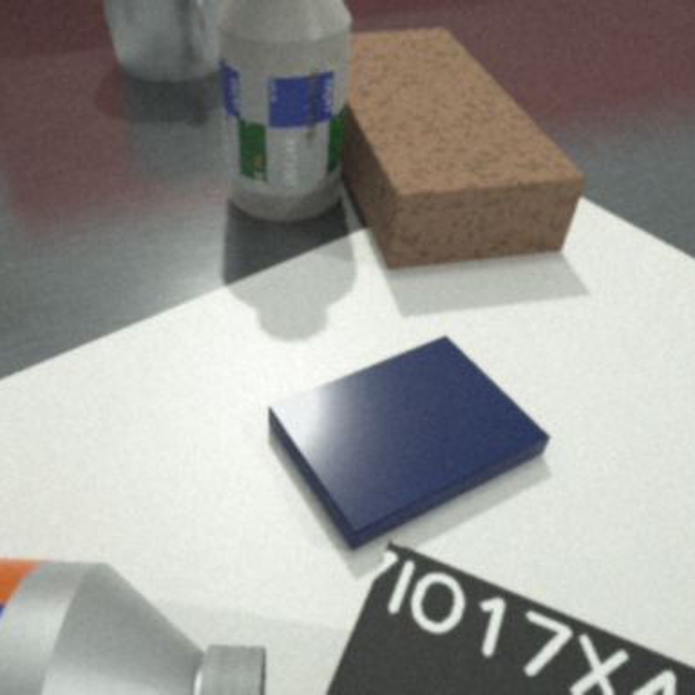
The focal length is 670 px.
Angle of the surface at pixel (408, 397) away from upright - 90 degrees
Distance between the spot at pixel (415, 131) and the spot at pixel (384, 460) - 19 centimetres
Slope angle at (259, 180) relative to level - 90 degrees
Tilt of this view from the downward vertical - 46 degrees
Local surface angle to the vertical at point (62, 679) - 53 degrees
